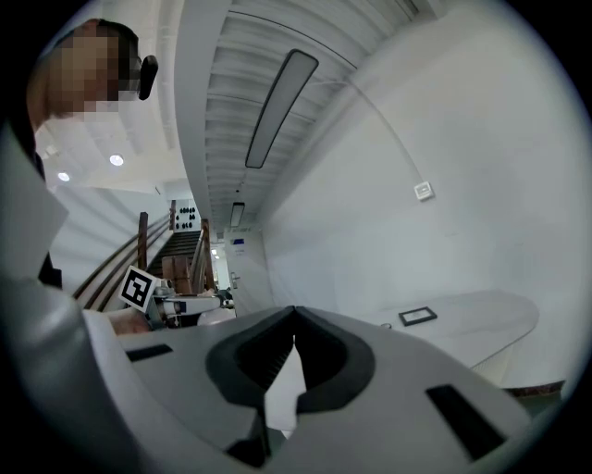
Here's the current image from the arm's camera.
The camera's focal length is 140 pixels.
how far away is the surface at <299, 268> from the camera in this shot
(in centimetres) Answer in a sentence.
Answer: The surface at <299, 268> is at a depth of 192 cm.
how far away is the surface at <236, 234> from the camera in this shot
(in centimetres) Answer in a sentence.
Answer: The surface at <236, 234> is at a depth of 303 cm.
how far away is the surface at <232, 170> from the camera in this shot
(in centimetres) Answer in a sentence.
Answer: The surface at <232, 170> is at a depth of 196 cm.
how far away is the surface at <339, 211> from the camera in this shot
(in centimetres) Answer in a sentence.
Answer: The surface at <339, 211> is at a depth of 122 cm.
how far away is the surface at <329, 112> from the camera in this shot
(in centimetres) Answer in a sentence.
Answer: The surface at <329, 112> is at a depth of 117 cm.
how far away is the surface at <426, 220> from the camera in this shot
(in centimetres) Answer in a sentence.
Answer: The surface at <426, 220> is at a depth of 63 cm.
